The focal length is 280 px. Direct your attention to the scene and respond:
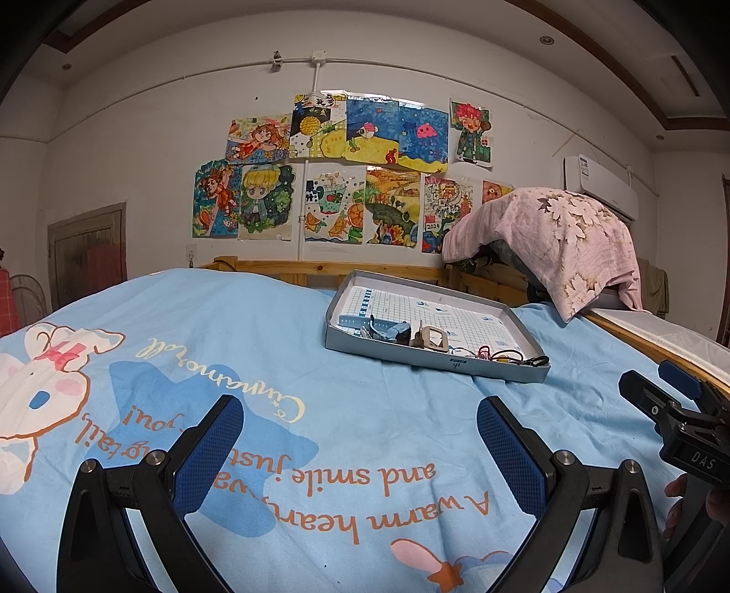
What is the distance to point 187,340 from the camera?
26.7 centimetres

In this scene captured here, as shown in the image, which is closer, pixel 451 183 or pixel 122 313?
pixel 122 313

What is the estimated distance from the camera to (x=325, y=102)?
1.020 metres

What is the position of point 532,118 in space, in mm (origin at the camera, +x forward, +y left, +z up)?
(1103, -1010, 1174)

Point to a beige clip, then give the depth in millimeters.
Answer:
(434, 340), 405 millimeters

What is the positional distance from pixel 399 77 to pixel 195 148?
106.2 cm

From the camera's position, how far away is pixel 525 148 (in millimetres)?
1161

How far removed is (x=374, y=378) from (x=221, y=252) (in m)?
1.133

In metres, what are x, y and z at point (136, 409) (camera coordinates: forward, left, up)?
(0.170, 0.188, -0.077)

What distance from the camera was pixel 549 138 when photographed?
1145mm

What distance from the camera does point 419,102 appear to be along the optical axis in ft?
3.473

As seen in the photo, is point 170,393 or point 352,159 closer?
point 170,393

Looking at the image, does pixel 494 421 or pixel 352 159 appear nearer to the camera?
pixel 494 421

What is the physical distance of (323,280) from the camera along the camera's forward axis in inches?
48.46

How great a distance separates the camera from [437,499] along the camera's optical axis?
0.174m

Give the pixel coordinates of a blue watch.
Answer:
[388, 330]

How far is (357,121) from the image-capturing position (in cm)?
106.7

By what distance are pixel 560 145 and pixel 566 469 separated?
1.962 meters

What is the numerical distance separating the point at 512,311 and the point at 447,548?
515 millimetres

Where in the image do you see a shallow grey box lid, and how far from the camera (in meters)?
[438,363], 0.367 meters
